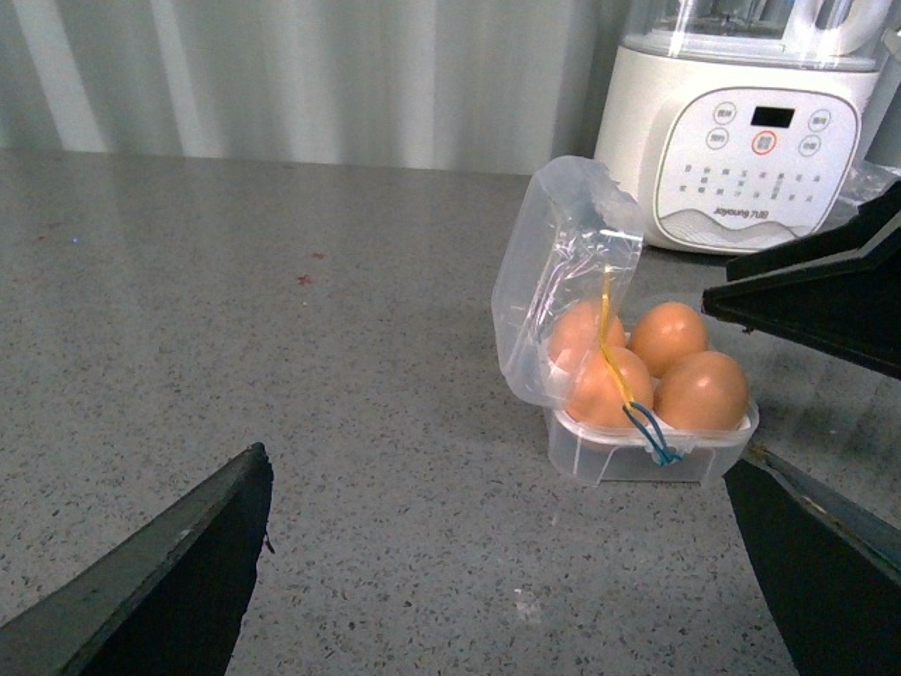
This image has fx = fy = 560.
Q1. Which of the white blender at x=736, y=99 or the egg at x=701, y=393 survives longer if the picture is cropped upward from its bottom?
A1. the white blender

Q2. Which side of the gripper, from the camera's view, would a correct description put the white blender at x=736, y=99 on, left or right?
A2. right

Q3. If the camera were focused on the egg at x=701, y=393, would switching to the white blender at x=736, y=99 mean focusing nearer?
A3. no

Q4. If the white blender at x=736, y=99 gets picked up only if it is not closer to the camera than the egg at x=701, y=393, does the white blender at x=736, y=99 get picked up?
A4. yes

